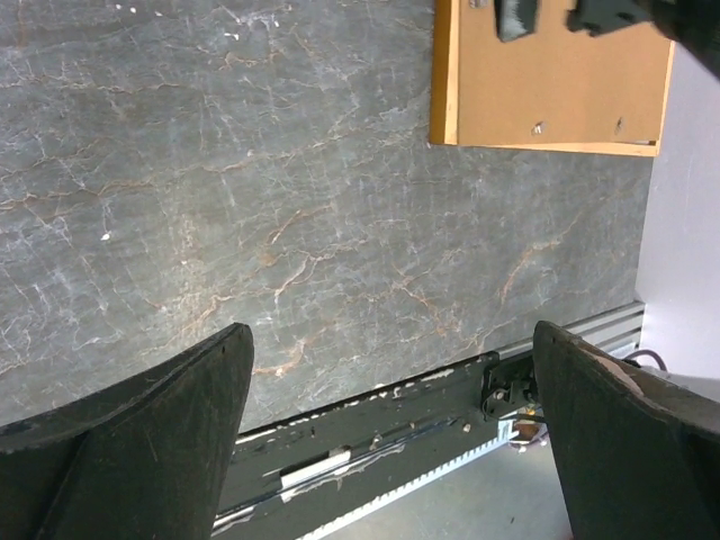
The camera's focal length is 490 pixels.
Question: What distance is point (684, 404) from the camera at? Answer in inches.
Answer: 3.1 inches

Question: Less than 6.1 inches from the camera: is that where point (359, 27) is? Reply YES or NO.
Answer: NO

Question: Where along the depth axis is point (194, 269), counting from the camera? Answer in inches.
Answer: 13.3 inches

Question: Compare point (249, 272) with point (645, 376): which one is closer to the camera?
Answer: point (645, 376)

Question: depth of point (7, 216)
Answer in inches.
Answer: 10.8 inches

Question: Can you estimate how far point (194, 269) is from point (138, 450)? Answer in inches.
Answer: 10.4 inches

